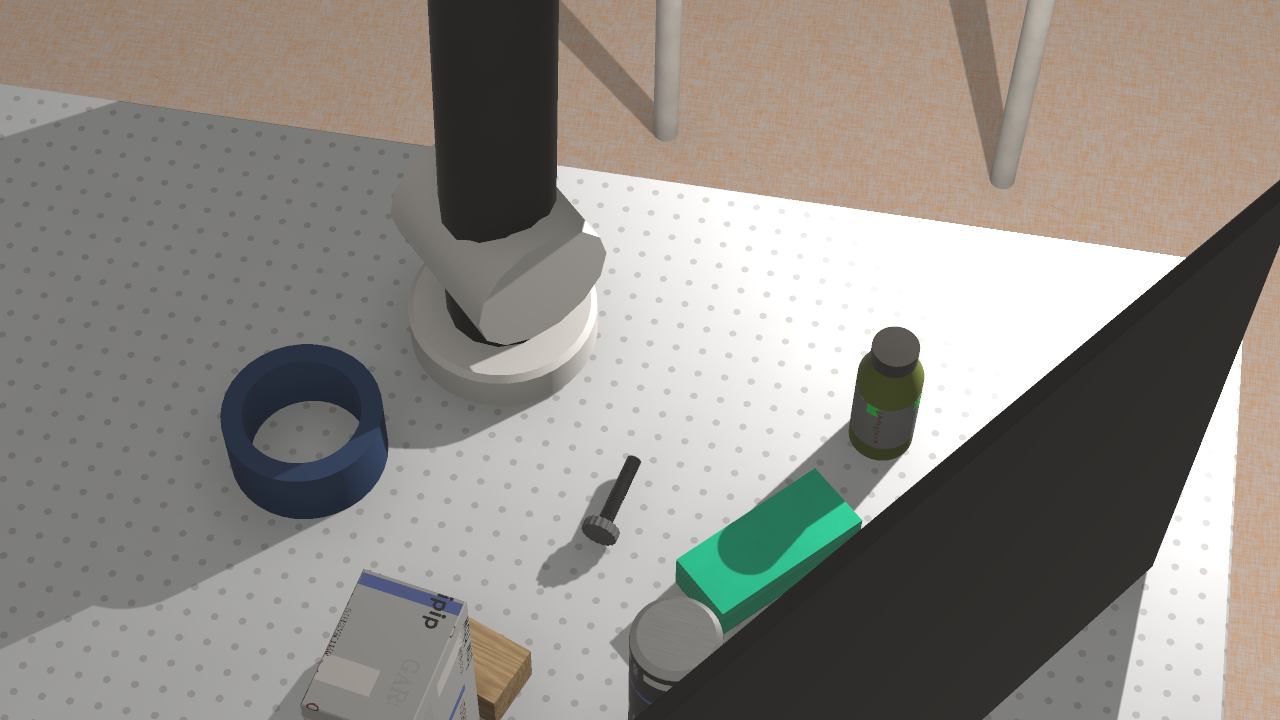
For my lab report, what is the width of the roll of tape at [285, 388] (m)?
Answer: 0.10
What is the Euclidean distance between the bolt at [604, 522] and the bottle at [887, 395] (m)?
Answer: 0.19
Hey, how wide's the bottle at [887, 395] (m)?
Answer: 0.04
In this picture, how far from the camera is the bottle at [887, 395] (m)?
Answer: 1.52
